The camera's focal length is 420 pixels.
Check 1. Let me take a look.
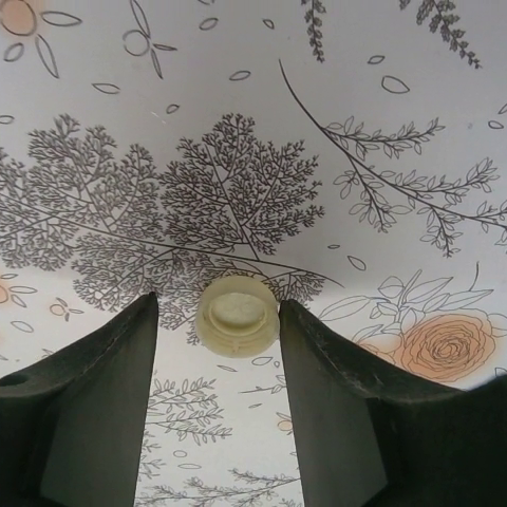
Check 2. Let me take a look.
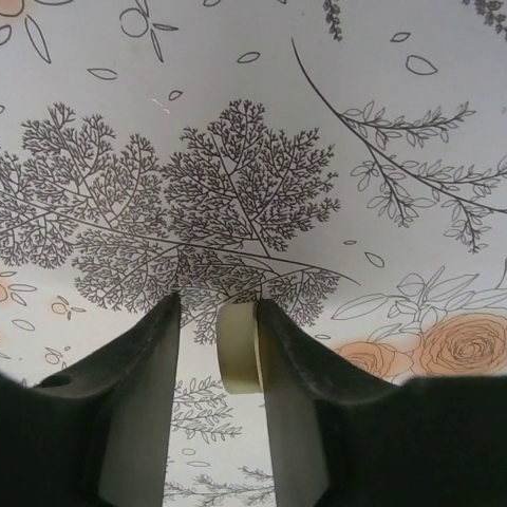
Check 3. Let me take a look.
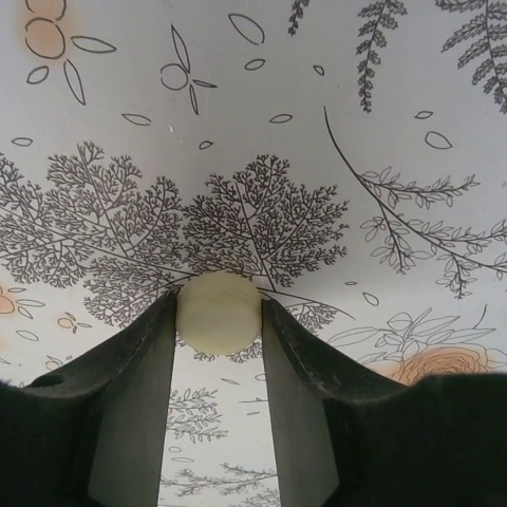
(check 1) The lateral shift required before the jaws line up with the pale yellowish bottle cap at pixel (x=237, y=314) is seven millimetres to the right.
